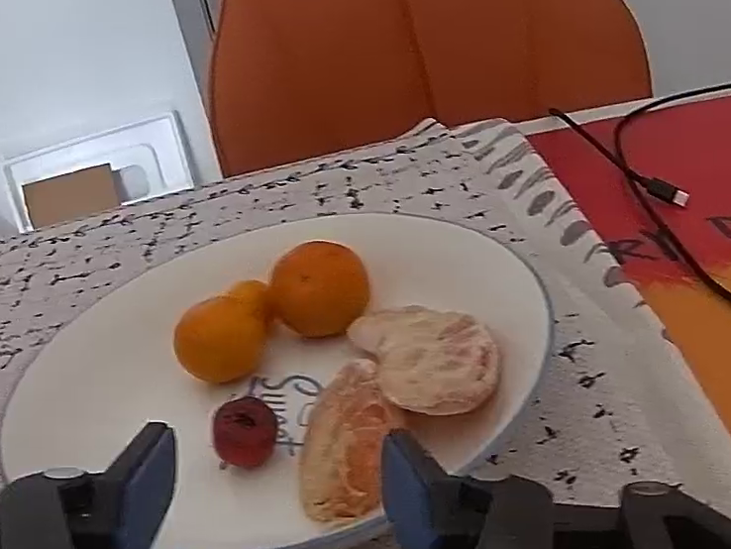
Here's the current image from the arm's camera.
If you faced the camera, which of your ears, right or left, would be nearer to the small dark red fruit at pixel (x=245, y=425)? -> right
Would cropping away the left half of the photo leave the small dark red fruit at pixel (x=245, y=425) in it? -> no
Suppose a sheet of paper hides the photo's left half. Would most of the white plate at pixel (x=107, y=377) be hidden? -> yes
